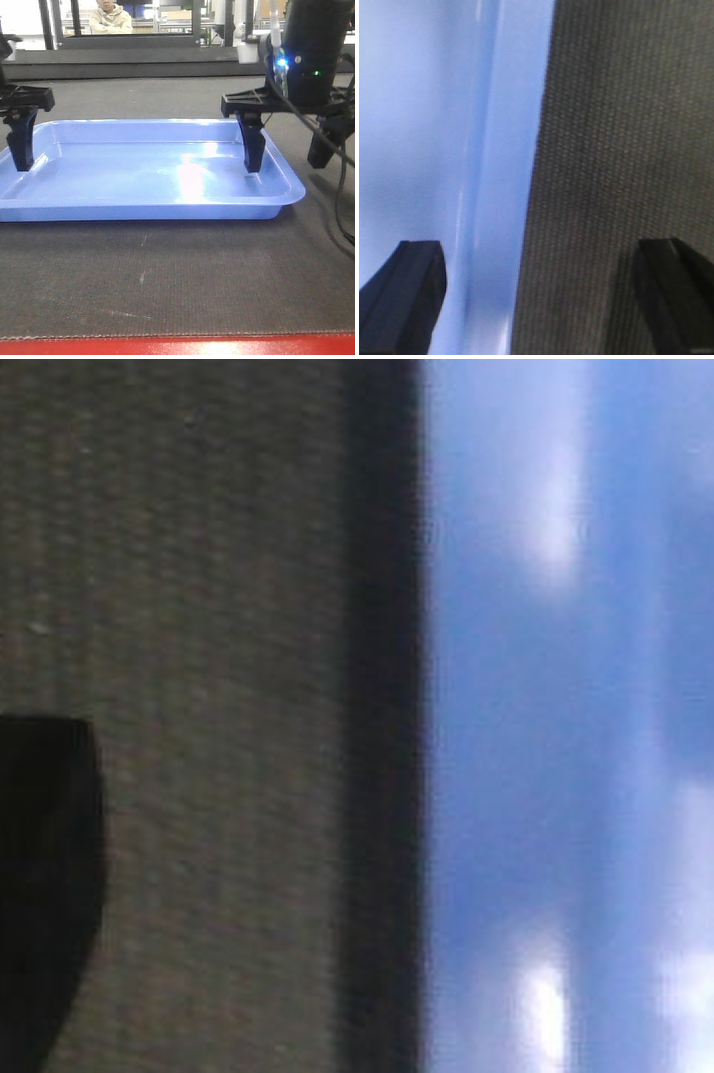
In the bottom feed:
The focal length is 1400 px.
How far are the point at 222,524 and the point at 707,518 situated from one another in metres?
0.054

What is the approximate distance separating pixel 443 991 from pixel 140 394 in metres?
0.077

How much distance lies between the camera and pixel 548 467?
152mm

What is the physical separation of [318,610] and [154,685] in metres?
0.021

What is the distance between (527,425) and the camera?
152mm

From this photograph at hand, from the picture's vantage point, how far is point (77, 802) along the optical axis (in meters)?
0.112

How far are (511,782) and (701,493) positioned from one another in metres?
0.040

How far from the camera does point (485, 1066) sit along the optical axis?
0.558 feet

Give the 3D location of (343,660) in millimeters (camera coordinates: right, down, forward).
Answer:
(-1, -6, 162)

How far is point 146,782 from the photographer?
16.4cm

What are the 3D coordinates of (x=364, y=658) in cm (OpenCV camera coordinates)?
(0.1, -0.7, 16.2)

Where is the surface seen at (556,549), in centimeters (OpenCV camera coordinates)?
(2.2, -1.8, 15.4)

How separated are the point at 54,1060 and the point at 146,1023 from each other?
0.046 feet

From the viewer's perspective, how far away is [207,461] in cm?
15.6

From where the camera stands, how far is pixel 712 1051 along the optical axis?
16.9 centimetres

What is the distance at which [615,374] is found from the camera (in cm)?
14.8

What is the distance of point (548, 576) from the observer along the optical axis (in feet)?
0.507

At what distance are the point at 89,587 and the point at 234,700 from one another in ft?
0.069
